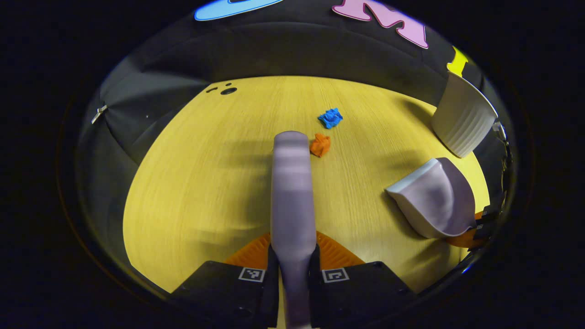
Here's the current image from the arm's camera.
1. The orange scrap at (x=319, y=145) vs the blue scrap at (x=330, y=118): is the first one nearer the camera? Reply YES or NO.
YES.
2. Do you think pixel (x=189, y=130) or the broom at (x=293, y=191) is closer to the camera?
The broom at (x=293, y=191).
3. How long would a straight line from the blue scrap at (x=330, y=118) to the orange scrap at (x=319, y=145) be?
Around 0.083 m.
4. How far from pixel (x=198, y=228) is the broom at (x=293, y=191)?
Around 0.148 m.
5. distance pixel (x=189, y=130) and pixel (x=347, y=198)
Around 0.353 m.
6. Tell me how far into the scene pixel (x=198, y=228) sits, measured from the camera.
Around 0.150 m.
7. Is pixel (x=340, y=79) at a shallower depth than pixel (x=380, y=194)? Reply YES or NO.
NO.
